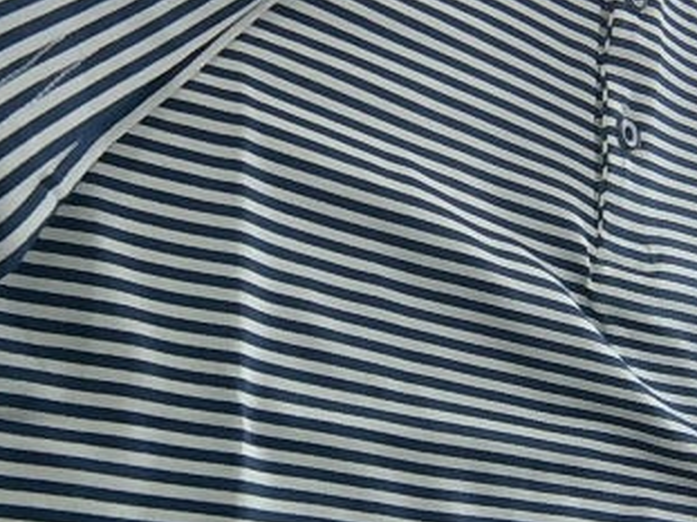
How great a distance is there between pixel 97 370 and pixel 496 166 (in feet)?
0.47

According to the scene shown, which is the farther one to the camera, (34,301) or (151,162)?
(151,162)

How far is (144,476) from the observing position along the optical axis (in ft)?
0.79

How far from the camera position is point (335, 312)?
27.8 centimetres

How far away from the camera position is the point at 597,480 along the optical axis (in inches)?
12.42

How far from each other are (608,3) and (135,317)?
0.20m

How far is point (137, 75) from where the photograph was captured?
259 mm

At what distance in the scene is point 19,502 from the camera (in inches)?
8.89

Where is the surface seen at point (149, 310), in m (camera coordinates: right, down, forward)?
(-0.048, 0.012, 0.251)

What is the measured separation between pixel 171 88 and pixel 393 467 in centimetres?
11.5

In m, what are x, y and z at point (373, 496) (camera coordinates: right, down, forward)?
(0.006, 0.062, 0.272)

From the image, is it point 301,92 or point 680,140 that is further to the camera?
point 680,140

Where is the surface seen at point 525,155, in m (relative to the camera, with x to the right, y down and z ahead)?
(0.056, -0.033, 0.332)

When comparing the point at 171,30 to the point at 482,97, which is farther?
the point at 482,97

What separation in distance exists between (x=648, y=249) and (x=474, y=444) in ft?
0.34

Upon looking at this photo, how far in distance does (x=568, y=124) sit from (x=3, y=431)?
0.21 m

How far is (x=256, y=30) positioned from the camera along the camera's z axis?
0.28 metres

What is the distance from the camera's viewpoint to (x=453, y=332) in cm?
29.8

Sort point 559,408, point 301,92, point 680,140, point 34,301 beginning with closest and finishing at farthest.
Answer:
point 34,301 → point 301,92 → point 559,408 → point 680,140

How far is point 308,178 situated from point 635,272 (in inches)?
4.98

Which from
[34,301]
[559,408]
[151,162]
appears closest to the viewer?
[34,301]

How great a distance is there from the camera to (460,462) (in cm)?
28.9

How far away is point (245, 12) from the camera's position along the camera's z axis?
0.927 feet
